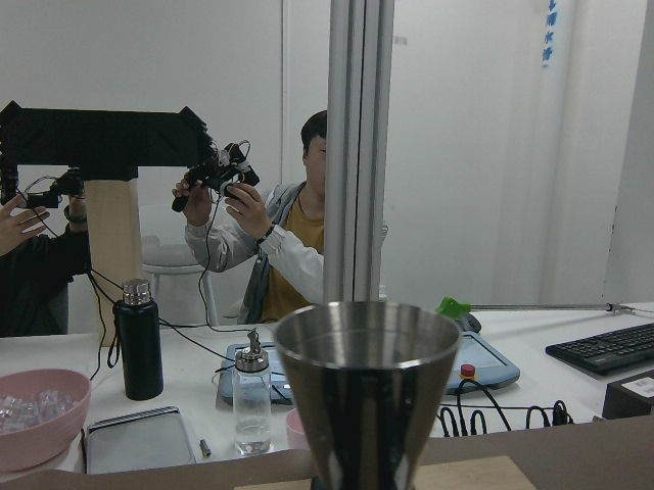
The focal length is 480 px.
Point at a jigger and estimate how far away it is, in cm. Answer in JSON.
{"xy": [378, 380], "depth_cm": 13.9}
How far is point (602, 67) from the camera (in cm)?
210.2
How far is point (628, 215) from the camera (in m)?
2.114
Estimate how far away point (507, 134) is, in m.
2.653
